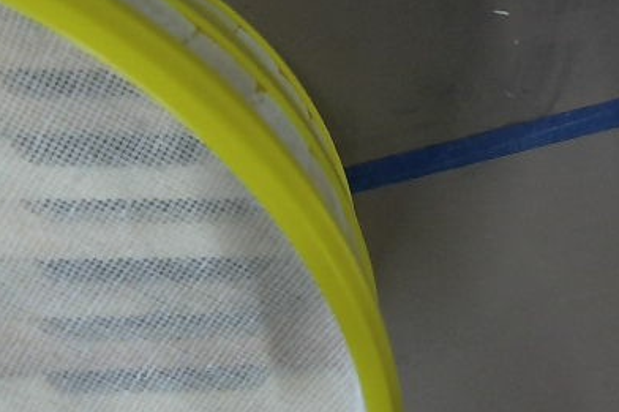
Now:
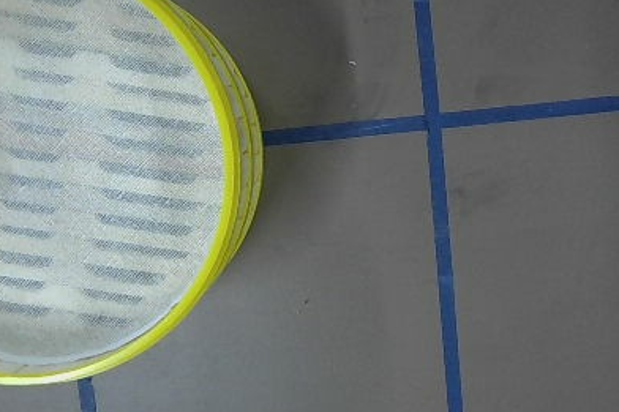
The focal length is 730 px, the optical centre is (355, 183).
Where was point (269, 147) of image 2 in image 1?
[359, 194]
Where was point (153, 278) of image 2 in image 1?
out of view
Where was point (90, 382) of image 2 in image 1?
out of view
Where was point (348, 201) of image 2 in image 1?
[513, 265]
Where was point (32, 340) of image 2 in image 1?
out of view
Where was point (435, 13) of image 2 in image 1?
out of view
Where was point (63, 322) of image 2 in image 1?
out of view
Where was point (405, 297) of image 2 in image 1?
out of view
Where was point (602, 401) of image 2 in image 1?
out of view
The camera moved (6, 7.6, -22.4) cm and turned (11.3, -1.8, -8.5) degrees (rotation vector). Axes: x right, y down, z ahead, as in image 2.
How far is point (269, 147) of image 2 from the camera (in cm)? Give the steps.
Same point in image 1: (359, 194)
Lens distortion: small
With the camera's turn undone = (359, 194) rotated by (-11.3, 1.8, 8.5) degrees = (370, 342)
Shift in y = 342 - 147 = 195 px
Pixels from centre = 342 - 183 = 159 px
Depth = (focal length · move down - pixels from centre · move ahead) / shift = (730 · 7.6 - 159 · (-22.4)) / 195 = (5548 - (-3561.6)) / 195 = 9109.6 / 195 = 46.7 cm
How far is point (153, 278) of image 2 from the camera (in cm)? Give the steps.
Same point in image 1: out of view, so can't triangulate
Estimated depth ≈ 38.6 cm
